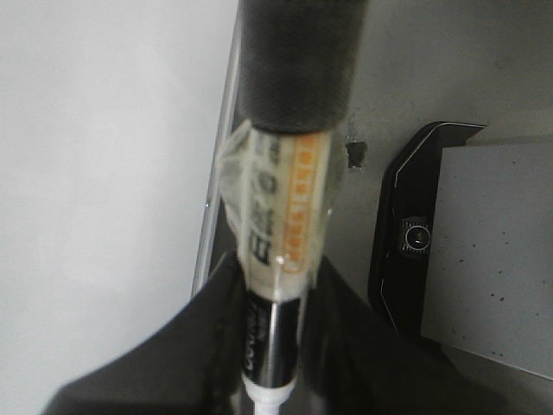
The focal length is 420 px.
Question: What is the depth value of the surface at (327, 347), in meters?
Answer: About 0.085 m from the camera.

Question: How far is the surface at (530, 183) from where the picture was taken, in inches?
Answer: 23.5 in, roughly.

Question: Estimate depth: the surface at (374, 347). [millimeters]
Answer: About 74 mm.

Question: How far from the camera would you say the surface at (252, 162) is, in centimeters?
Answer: Maybe 8.3 cm.

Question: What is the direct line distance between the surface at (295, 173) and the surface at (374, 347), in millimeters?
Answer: 34 mm

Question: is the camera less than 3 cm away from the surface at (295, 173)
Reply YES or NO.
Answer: NO

